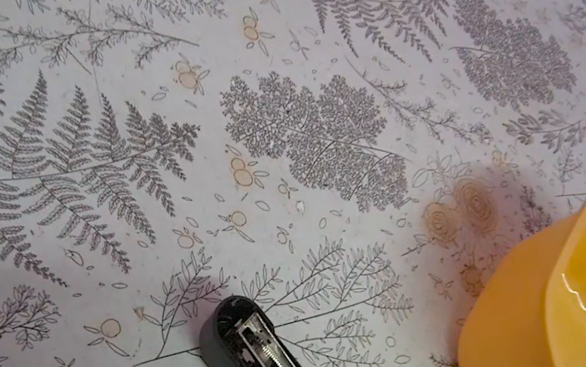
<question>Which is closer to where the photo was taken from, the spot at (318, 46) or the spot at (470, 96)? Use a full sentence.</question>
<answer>In this photo, of the spot at (318, 46) and the spot at (470, 96), the one closer to the camera is the spot at (318, 46).</answer>
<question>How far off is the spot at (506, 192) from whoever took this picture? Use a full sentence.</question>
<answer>The range from the camera to the spot at (506, 192) is 15.1 in.</answer>
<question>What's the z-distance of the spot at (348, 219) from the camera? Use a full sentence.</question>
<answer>From the viewpoint of this photo, the spot at (348, 219) is 11.5 in away.</answer>
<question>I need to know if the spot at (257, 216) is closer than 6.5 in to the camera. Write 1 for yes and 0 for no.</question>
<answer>0</answer>
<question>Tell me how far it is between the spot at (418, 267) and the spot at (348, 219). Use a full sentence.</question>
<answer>The direct distance between the spot at (418, 267) and the spot at (348, 219) works out to 2.1 in.</answer>
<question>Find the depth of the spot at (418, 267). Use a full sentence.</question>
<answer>Seen from the camera, the spot at (418, 267) lies at a depth of 12.1 in.</answer>
